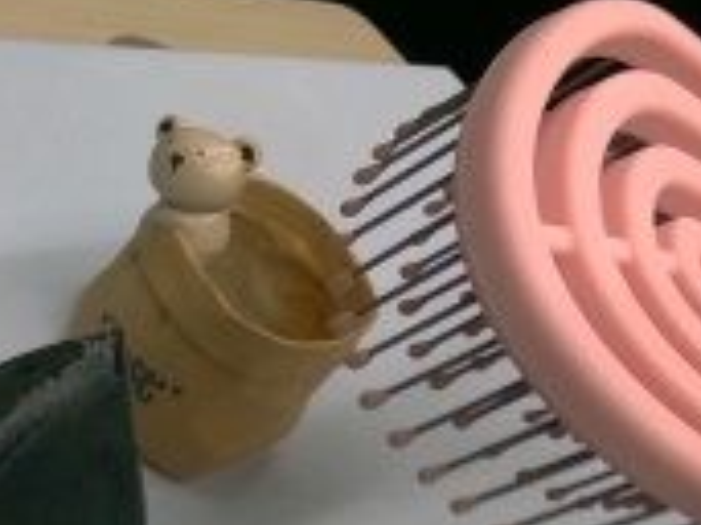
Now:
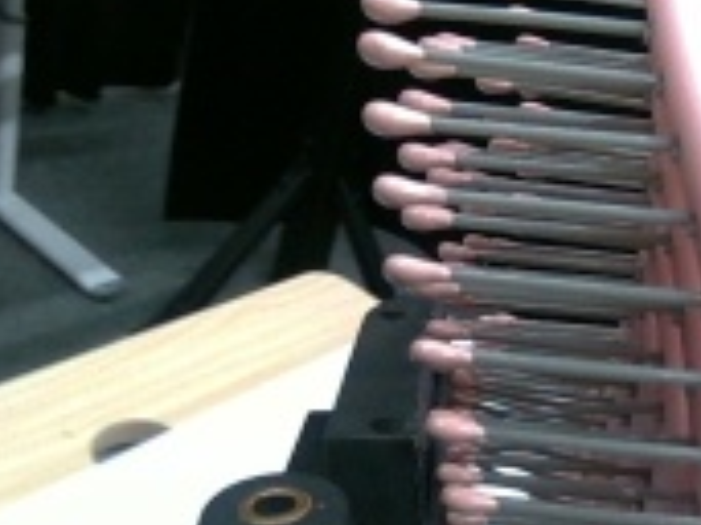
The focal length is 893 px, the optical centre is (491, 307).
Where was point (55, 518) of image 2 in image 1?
[70, 69]
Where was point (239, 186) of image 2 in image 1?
out of view
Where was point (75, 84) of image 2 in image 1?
out of view
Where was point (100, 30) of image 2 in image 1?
out of view
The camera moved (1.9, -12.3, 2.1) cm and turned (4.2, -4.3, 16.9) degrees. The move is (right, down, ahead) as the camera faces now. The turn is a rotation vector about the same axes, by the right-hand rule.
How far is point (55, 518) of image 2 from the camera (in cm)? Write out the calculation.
Match in image 1: (70, 69)
Lens distortion: small
Corrected for the turn = (70, 69) rotated by (-4.2, 4.3, -16.9) degrees = (114, 260)
Shift in y = 260 - 518 = -258 px
Pixels from centre = 260 - 307 = -47 px
Depth = (focal length · move down - pixels from centre · move ahead) / shift = (893 · (-12.3) - (-47) · 2.1) / (-258) = (-10983.9 - (-98.7)) / (-258) = -10885.2 / (-258) = 42.2 cm
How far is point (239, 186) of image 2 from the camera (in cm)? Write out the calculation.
Match in image 1: out of view, so can't triangulate
Estimated depth ≈ 173.5 cm
